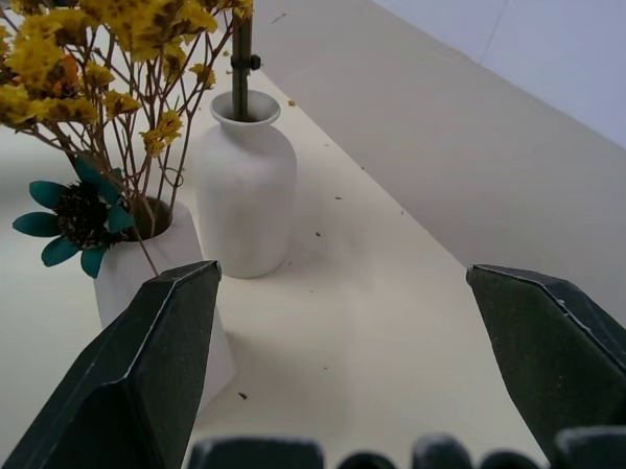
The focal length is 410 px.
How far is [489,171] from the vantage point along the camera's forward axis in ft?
1.681

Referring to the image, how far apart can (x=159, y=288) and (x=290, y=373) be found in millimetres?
232

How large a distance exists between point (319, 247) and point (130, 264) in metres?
0.217

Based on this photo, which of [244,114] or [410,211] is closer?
[244,114]

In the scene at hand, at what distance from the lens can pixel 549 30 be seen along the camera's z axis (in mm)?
579

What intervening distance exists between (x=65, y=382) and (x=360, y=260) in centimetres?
32.7

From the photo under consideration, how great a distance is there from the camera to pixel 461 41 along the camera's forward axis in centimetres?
69.5

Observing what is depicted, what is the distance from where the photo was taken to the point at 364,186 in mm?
452

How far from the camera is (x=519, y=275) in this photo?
8.3 centimetres

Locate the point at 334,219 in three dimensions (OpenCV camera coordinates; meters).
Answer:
(0.022, -0.014, 0.409)

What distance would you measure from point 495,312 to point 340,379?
0.220 m

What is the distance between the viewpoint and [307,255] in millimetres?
373

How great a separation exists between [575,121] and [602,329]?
0.708m

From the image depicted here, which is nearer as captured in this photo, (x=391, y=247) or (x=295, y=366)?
(x=295, y=366)

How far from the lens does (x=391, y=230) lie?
1.348 feet

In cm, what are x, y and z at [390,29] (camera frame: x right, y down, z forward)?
(15.6, -41.2, 82.0)

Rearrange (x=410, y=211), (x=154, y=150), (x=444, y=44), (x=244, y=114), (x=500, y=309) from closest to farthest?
(x=500, y=309), (x=154, y=150), (x=244, y=114), (x=410, y=211), (x=444, y=44)

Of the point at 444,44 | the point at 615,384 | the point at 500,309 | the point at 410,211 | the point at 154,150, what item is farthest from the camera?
the point at 444,44

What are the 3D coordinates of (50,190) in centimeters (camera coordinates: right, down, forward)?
(-10.1, -1.7, 15.7)

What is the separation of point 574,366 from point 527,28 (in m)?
0.686

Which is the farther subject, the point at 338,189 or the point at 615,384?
the point at 338,189

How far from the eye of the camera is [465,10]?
672mm

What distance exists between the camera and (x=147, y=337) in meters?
0.064
